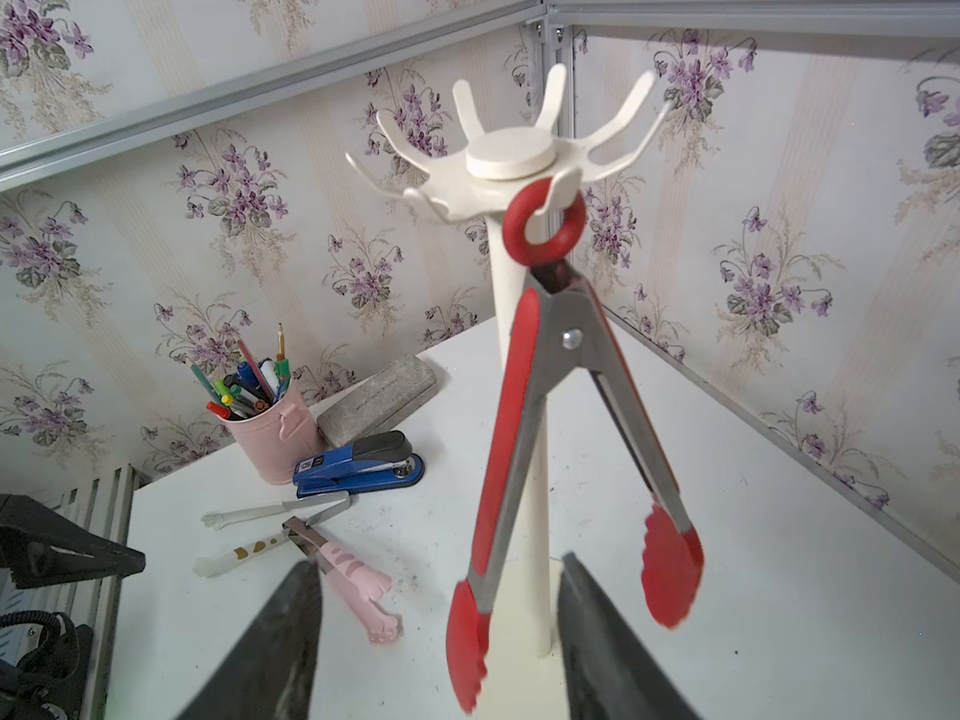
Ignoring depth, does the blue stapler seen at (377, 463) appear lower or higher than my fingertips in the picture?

higher

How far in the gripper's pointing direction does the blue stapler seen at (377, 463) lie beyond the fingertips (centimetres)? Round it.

34 cm

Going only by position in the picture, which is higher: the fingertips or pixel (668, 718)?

the fingertips

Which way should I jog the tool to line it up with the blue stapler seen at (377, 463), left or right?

left

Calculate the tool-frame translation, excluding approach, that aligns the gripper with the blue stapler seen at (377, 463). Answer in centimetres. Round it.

7 cm to the left; 27 cm down

